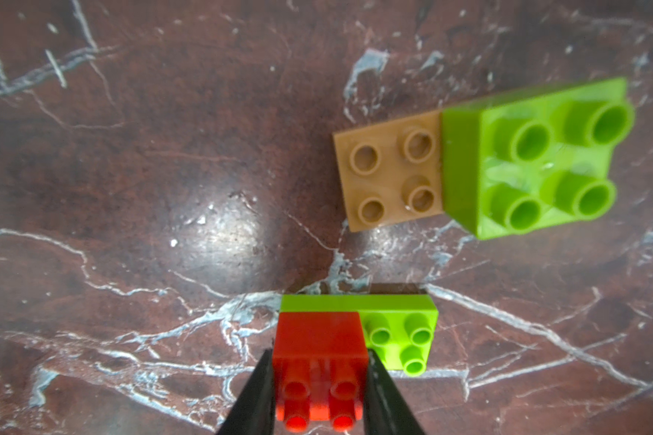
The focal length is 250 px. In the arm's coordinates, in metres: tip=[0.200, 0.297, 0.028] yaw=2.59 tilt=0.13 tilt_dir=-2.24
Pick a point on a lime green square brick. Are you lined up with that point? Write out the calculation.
Lime green square brick: pixel (399, 319)
Spot straight below the gripper: (319, 361)
Error right in the picture ≈ 0.032 m
Error up in the picture ≈ 0.011 m
Picture right, in the arm's axes = (cos(yaw), sin(yaw)) = (cos(2.59), sin(2.59)) = (-0.852, 0.524)
Picture up, in the arm's axes = (-sin(yaw), cos(yaw)) = (-0.524, -0.852)
Move = error right × picture right + error up × picture up = 0.032 × (-0.852, 0.524) + 0.011 × (-0.524, -0.852) = (-0.033, 0.007) m
New position = tip + move = (0.200, 0.297) + (-0.033, 0.007) = (0.167, 0.304) m
Distance to move = √((-0.033)² + 0.007²) = 0.034 m
Lined up (within 0.02 m)? 0.034 ≥ 0.02, so no
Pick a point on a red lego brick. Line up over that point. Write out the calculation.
Red lego brick: pixel (320, 356)
Spot straight below the gripper: (319, 361)
Error right in the picture ≈ 0.000 m
Error up in the picture ≈ 0.013 m
Picture right, in the arm's axes = (cos(yaw), sin(yaw)) = (cos(2.59), sin(2.59)) = (-0.852, 0.524)
Picture up, in the arm's axes = (-sin(yaw), cos(yaw)) = (-0.524, -0.852)
Move = error right × picture right + error up × picture up = 0.000 × (-0.852, 0.524) + 0.013 × (-0.524, -0.852) = (-0.007, -0.011) m
New position = tip + move = (0.200, 0.297) + (-0.007, -0.011) = (0.193, 0.286) m
Distance to move = √((-0.007)² + (-0.011)²) = 0.013 m
Lined up to begin with (within 0.02 m)? 0.013 < 0.02, so yes
